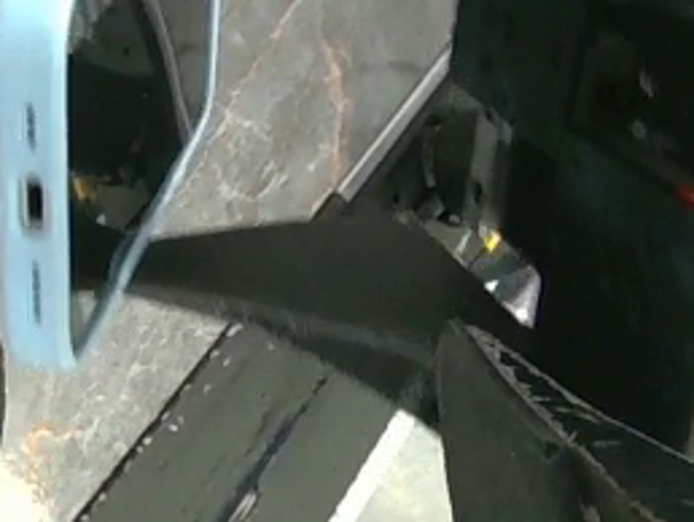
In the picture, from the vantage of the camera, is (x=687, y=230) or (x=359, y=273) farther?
(x=359, y=273)

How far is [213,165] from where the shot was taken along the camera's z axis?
19.74 inches

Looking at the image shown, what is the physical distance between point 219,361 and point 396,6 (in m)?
0.236

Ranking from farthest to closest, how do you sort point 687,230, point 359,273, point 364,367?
point 359,273 > point 364,367 > point 687,230

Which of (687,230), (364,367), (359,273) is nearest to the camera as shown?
(687,230)

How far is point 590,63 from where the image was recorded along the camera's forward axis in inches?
7.57

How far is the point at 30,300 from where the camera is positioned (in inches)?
6.75

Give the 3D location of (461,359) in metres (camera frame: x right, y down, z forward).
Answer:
(0.014, 0.012, 0.134)

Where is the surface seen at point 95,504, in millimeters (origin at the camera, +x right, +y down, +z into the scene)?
(-108, 104, 448)

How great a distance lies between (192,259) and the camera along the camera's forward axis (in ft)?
0.737

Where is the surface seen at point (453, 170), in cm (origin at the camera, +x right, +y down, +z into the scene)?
(5.7, -5.0, 59.1)

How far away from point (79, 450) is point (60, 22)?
0.322 metres

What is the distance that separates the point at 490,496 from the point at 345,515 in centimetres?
44.7

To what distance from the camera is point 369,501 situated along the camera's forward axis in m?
0.566

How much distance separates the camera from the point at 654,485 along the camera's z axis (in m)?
0.090

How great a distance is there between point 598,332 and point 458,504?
0.225ft

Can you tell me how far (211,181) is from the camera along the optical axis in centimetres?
50.0

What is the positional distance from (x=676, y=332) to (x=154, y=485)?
33.8 centimetres

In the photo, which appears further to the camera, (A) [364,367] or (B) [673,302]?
(A) [364,367]

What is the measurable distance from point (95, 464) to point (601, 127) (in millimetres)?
316

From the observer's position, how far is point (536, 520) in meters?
0.102

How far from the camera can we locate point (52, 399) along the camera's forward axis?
1.427 ft
